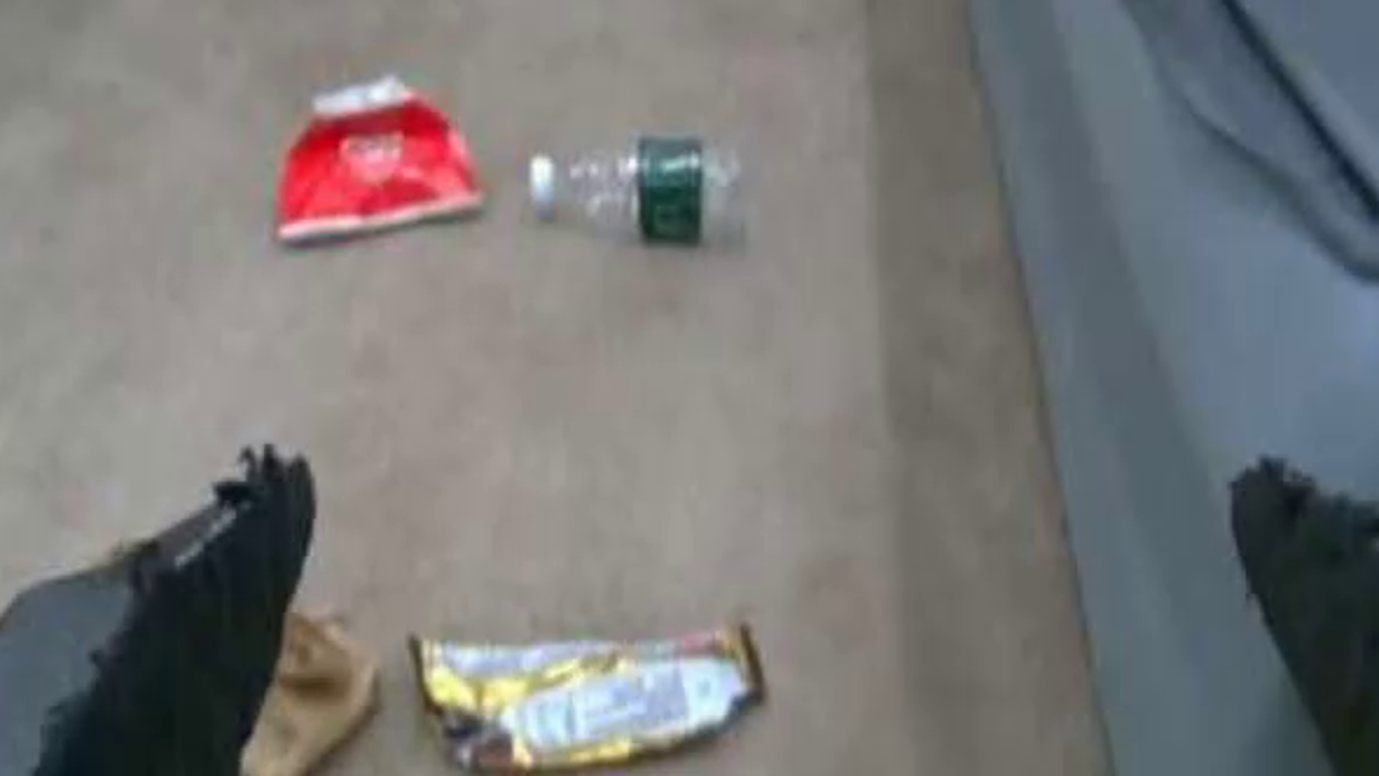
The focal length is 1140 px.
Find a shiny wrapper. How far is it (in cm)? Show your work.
Location: (571, 702)
Endpoints: (426, 708), (762, 693)
Apparent size = sqrt((762 - 426)^2 + (708 - 693)^2) = 336 px
Physical size: about 19.4 cm
Distance = focal length * physical size / apparent size = 1140 * 19.4 / 336 = 65.8 cm
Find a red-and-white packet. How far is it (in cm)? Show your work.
Location: (377, 164)
Endpoints: (281, 173), (463, 139)
Apparent size = sqrt((463 - 281)^2 + (173 - 139)^2) = 185 px
Physical size: about 15.0 cm
Distance = focal length * physical size / apparent size = 1140 * 15.0 / 185 = 92.4 cm
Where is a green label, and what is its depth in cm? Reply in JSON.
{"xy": [664, 157], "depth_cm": 94.5}
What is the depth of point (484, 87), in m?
1.129
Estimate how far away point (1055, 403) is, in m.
0.818
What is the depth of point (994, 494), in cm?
81.7
